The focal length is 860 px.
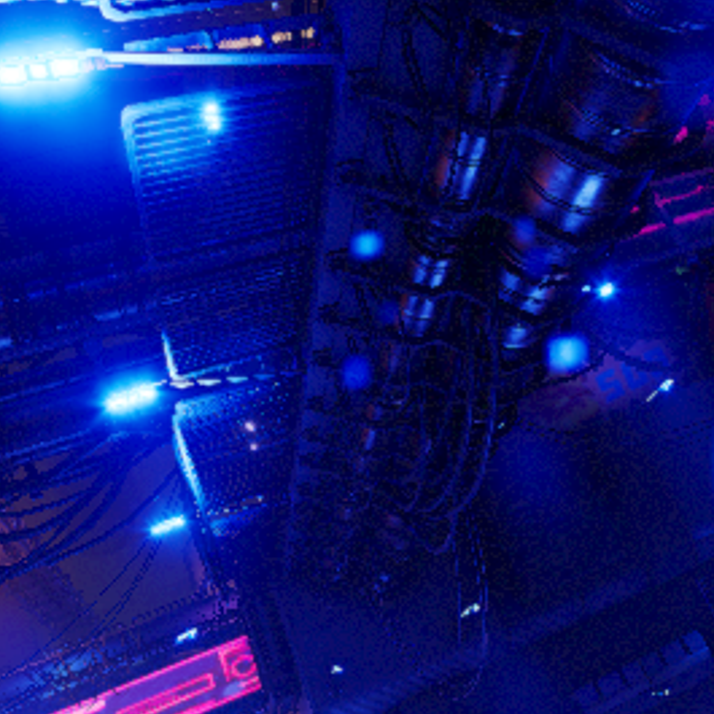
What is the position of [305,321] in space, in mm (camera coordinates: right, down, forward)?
(-756, -633, 14296)

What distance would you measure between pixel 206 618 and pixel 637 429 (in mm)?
25565

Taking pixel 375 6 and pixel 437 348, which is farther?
pixel 437 348

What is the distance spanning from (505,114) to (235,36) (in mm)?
2921

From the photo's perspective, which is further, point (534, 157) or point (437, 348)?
point (437, 348)

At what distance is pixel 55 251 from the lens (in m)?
20.4

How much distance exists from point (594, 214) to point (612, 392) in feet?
89.7

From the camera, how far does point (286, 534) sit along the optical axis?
2501cm

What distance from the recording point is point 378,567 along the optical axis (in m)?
24.6

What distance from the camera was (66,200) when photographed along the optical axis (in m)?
19.8

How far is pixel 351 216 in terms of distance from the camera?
11455mm

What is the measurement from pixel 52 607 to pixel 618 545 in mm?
45979

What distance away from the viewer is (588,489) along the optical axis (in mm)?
31285

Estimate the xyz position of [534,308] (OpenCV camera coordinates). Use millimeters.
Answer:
(2585, -728, 12060)

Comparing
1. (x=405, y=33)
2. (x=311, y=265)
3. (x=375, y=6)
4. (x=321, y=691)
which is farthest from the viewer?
(x=321, y=691)

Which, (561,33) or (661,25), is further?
(561,33)

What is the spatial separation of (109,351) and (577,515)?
61.6 ft

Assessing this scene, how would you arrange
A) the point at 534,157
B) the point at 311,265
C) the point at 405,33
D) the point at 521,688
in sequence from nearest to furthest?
the point at 405,33
the point at 534,157
the point at 311,265
the point at 521,688

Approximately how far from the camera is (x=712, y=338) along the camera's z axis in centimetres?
3593

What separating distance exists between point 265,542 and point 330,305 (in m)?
13.9

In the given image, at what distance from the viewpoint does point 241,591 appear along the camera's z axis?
2947 cm

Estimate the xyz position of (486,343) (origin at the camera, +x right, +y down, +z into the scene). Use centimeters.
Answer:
(206, -25, 1322)

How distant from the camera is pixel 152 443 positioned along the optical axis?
20742 millimetres
